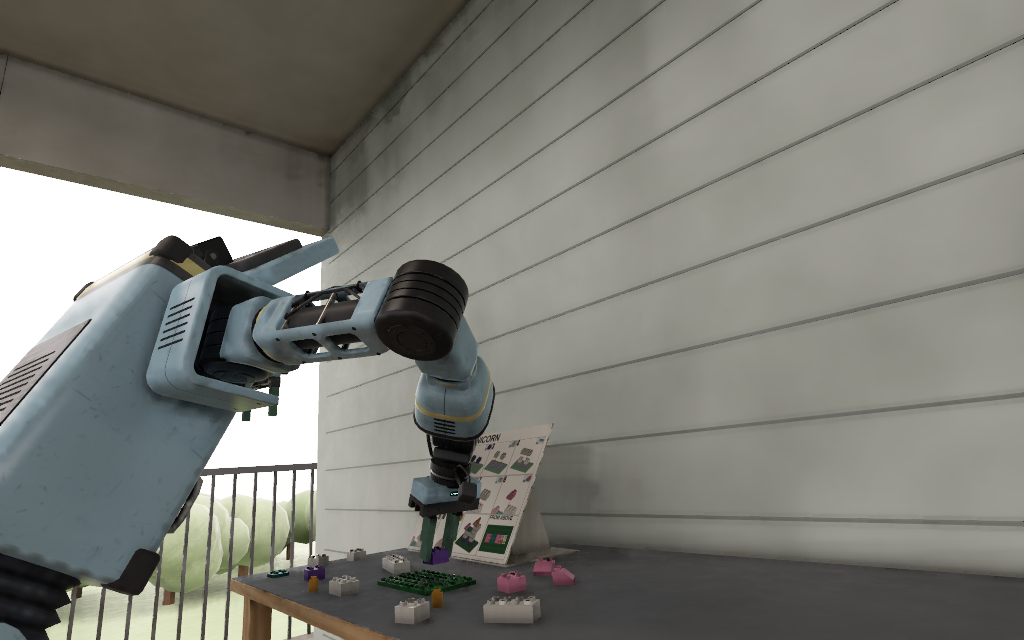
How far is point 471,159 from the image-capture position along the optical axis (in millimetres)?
1763

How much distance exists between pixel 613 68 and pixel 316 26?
121.9 centimetres

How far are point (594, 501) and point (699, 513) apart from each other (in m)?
0.26

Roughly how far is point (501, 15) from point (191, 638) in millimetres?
18556

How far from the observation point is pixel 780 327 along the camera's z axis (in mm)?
950

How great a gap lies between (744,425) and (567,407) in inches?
17.40

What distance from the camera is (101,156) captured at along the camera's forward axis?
208.2 centimetres

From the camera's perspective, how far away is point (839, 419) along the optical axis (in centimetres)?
86.5

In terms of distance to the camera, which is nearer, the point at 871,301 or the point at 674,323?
the point at 871,301

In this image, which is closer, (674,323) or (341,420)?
(674,323)

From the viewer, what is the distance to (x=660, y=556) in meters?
1.00

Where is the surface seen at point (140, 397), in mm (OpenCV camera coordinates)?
(-519, 108, 754)

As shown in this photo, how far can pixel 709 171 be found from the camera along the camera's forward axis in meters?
1.09

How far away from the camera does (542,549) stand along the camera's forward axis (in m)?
1.17

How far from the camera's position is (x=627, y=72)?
1293 millimetres

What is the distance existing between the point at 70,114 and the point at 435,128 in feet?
4.60

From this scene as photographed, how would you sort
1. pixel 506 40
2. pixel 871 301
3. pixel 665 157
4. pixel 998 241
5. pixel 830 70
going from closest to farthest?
pixel 998 241
pixel 871 301
pixel 830 70
pixel 665 157
pixel 506 40

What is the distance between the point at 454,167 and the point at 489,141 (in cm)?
19.2

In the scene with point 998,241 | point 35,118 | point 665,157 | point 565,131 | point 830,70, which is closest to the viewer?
point 998,241

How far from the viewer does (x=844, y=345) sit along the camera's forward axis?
0.87m

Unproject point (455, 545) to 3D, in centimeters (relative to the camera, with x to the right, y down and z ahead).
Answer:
(-12.3, 49.2, 117.7)

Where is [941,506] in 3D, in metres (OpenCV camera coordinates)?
(0.602, 0.261, 0.756)

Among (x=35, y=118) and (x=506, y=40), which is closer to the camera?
(x=506, y=40)
